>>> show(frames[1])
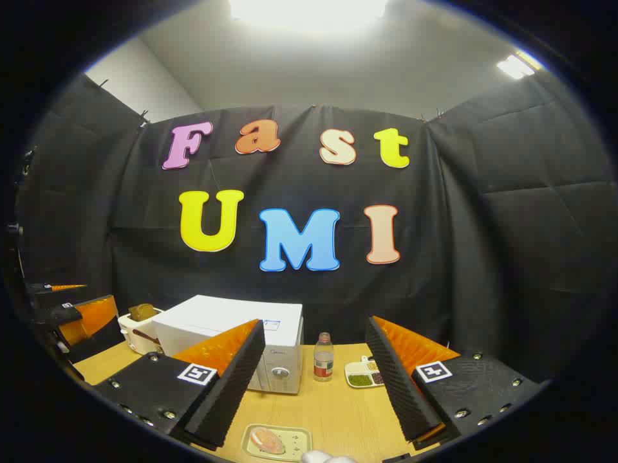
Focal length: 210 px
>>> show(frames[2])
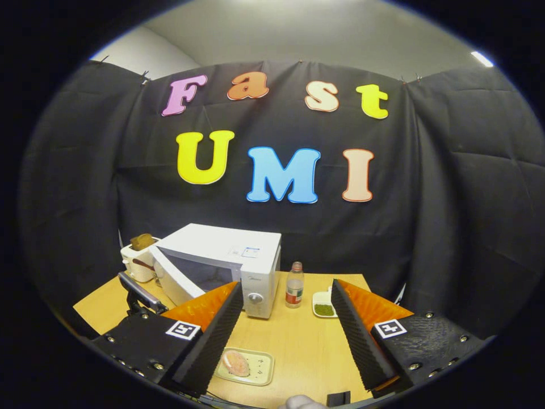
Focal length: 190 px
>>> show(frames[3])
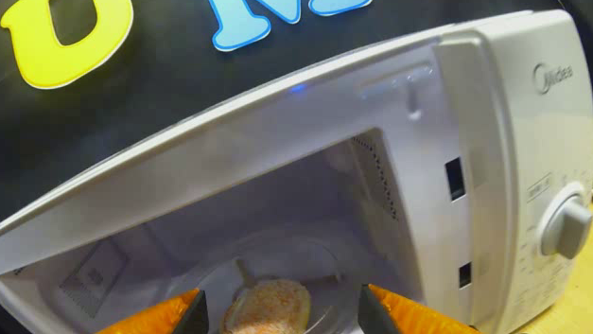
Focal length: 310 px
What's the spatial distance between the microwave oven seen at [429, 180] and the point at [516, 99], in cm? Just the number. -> 5.9
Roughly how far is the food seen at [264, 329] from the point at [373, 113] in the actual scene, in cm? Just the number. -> 20.0
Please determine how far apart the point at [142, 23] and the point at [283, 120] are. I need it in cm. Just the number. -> 54.5
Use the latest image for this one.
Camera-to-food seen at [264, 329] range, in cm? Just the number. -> 20.6
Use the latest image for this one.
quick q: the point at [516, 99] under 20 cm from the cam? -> Yes.
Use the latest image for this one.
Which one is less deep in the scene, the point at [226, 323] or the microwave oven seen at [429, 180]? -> microwave oven seen at [429, 180]
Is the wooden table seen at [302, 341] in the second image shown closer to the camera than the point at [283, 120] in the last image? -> No.
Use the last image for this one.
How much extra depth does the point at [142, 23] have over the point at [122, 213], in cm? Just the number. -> 35.1
